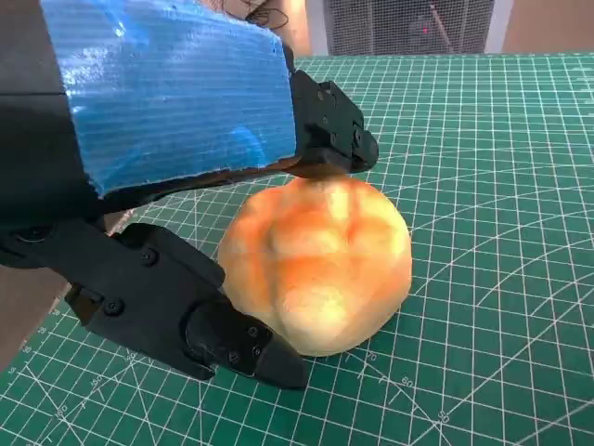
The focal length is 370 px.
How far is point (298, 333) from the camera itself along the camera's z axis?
0.119 meters

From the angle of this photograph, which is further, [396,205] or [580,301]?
[396,205]

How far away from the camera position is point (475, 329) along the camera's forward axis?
0.463 feet

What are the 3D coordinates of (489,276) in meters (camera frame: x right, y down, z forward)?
(0.083, 0.022, 0.155)

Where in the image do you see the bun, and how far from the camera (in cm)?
(320, 265), 12.1 cm

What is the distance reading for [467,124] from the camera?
22.8 centimetres

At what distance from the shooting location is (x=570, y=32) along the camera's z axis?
1688 millimetres

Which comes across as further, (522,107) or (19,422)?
(522,107)

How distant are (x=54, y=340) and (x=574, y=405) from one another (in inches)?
8.33

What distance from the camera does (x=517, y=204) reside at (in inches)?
7.04

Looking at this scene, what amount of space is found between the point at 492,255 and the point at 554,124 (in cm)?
11.2

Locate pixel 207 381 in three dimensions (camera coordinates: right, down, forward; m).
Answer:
(-0.035, 0.063, 0.145)

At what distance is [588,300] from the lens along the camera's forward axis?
0.465 ft

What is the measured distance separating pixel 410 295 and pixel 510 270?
4.4 cm

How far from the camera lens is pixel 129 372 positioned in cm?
15.3

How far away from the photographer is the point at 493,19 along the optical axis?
3.615 feet

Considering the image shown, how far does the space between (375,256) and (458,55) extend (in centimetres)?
24.4

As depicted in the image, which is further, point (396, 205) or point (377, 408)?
point (396, 205)
